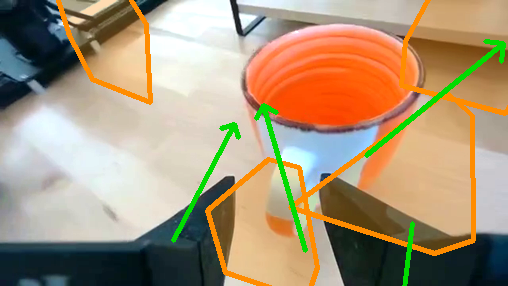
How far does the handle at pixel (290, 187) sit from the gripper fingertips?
0.6 cm
